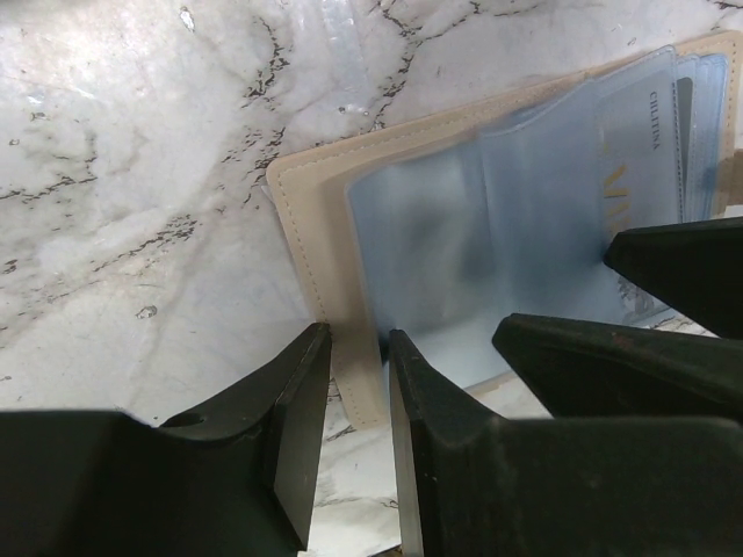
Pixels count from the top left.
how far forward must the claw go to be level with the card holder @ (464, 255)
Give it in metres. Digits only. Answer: 0.021
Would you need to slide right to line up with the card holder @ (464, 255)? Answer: Yep.
